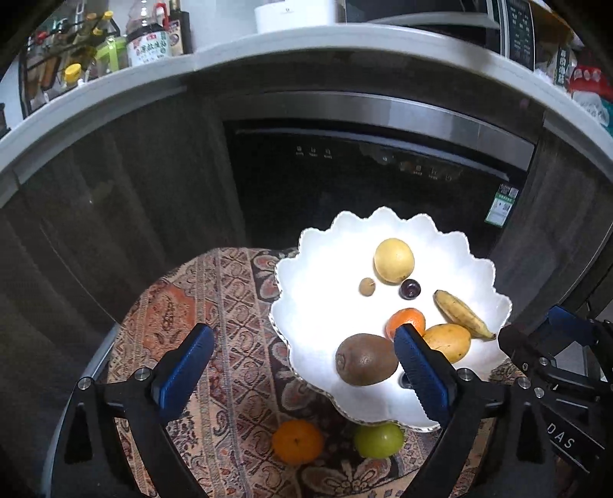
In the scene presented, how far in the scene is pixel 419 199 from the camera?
38.0 cm

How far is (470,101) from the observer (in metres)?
0.221

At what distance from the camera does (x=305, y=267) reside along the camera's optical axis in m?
0.287

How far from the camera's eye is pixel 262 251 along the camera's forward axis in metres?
0.379

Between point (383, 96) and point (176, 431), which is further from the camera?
point (383, 96)

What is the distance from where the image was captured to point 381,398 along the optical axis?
0.663 feet

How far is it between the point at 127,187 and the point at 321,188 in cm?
36.9

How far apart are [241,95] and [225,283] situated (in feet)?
1.145

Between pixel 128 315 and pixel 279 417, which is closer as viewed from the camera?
pixel 279 417

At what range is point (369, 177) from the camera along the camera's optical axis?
0.395m

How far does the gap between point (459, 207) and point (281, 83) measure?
385mm

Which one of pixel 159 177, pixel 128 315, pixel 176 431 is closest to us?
pixel 176 431

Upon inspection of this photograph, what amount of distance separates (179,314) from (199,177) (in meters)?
0.321

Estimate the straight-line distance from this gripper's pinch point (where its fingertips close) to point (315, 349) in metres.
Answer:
0.117

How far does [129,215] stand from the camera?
12.90 inches

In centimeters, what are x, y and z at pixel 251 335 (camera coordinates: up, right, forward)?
(-9.4, -6.4, 27.8)

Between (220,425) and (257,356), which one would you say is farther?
(257,356)

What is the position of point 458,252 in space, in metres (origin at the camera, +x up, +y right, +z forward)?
(0.011, 0.220, 0.283)

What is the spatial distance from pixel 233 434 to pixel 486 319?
0.320 meters

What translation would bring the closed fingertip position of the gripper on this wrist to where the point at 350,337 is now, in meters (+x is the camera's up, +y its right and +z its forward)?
(-0.041, 0.046, 0.088)

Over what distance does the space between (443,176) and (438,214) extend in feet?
0.264

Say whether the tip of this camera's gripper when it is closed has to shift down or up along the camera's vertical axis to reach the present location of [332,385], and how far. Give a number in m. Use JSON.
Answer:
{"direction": "down", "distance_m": 0.081}

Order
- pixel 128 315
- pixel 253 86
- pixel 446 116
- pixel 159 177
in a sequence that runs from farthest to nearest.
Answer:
pixel 159 177
pixel 253 86
pixel 128 315
pixel 446 116

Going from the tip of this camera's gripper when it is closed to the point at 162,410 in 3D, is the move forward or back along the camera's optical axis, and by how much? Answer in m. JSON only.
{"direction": "back", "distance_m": 0.075}

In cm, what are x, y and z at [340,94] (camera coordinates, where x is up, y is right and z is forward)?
(26.3, 5.9, 30.4)

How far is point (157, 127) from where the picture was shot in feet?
1.046

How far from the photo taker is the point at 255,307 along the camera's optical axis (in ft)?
1.005
